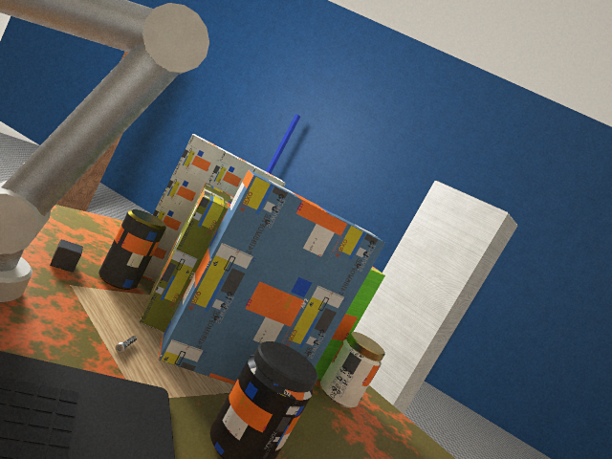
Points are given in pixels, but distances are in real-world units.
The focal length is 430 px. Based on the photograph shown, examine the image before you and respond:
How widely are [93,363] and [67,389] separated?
3.02 inches

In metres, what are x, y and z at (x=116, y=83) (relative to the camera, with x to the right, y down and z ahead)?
(-0.219, -0.168, 0.500)

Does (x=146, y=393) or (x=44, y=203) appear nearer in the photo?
(x=146, y=393)

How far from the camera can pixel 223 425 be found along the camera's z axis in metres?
0.47

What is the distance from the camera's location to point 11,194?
0.49 meters

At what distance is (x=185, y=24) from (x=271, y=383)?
1.338ft

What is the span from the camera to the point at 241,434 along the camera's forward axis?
0.46 m

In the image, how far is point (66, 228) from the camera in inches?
32.90

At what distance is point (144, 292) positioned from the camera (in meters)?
0.75

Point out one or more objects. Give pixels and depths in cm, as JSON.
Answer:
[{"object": "jar", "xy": [264, 404], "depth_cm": 44.9}, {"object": "box", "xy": [185, 256], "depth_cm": 63.3}, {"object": "block", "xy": [66, 255], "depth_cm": 67.2}, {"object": "can", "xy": [132, 250], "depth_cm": 69.7}]

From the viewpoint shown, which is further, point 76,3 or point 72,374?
point 76,3

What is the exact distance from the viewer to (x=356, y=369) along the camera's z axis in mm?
707

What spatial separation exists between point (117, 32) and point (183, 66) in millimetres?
84

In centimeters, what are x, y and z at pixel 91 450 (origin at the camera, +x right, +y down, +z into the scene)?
(-18.6, 19.2, 37.7)

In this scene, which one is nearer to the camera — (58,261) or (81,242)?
(58,261)

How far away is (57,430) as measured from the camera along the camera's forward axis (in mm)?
379

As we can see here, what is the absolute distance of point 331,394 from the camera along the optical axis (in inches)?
28.28
